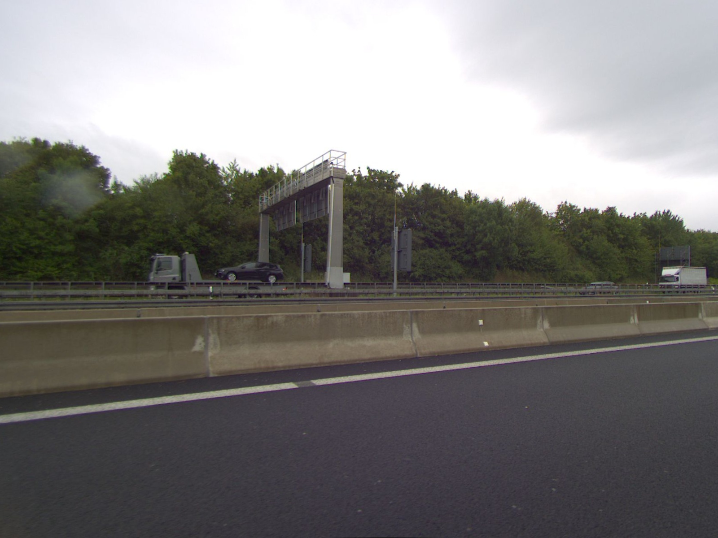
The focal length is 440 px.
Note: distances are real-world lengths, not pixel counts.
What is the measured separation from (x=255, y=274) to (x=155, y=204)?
13.5 m

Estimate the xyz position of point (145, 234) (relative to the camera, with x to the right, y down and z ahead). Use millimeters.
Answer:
(-18546, -2924, 39861)

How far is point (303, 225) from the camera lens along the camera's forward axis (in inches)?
1903

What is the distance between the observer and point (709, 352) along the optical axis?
8253 mm

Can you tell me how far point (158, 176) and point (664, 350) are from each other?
156 ft

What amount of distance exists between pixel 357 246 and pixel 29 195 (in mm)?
28559

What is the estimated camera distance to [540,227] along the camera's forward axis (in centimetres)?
6412

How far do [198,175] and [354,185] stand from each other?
666 inches

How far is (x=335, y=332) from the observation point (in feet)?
24.1

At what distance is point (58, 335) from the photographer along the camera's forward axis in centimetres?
570

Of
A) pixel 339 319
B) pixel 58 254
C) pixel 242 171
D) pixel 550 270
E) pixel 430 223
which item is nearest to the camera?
pixel 339 319

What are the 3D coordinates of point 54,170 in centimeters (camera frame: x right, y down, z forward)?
(-2737, -856, 4180)

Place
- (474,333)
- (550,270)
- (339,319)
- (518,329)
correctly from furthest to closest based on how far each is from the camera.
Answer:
(550,270) → (518,329) → (474,333) → (339,319)

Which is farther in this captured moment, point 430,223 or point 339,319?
point 430,223

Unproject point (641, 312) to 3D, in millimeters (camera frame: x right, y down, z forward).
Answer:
(7686, 1132, 11502)

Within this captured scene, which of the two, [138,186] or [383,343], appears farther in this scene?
[138,186]

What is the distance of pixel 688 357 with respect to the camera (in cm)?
761

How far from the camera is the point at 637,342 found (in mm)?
9411

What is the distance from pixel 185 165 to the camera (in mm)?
42944

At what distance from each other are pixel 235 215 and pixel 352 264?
14.0 meters

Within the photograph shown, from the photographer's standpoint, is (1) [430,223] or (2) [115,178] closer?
(2) [115,178]

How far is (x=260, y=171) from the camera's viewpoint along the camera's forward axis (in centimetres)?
4936

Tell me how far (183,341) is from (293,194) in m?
27.6
